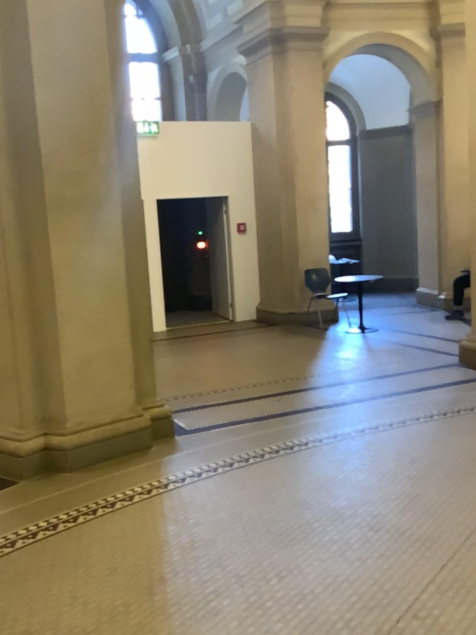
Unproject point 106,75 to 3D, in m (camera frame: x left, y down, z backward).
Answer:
(0.87, -1.60, -4.64)

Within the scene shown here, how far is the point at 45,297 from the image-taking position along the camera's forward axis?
4.65 metres

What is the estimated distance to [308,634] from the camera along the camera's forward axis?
2.67 m

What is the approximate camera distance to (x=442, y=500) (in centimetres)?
380

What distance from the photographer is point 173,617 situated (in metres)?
2.83

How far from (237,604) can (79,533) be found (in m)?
1.11

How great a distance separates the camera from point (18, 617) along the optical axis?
288cm

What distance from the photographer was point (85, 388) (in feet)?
15.7

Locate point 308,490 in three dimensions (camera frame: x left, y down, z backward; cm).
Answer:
(-40, 98, -407)

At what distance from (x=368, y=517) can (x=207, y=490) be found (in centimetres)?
99

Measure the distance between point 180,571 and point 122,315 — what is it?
216 cm

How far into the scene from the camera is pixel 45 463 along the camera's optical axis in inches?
183

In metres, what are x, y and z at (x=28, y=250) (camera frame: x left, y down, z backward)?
(1.37, -0.44, -4.61)

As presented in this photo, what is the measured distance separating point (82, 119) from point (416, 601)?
3.46m

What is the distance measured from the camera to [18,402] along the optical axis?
466 centimetres

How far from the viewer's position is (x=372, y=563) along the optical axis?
3172 mm
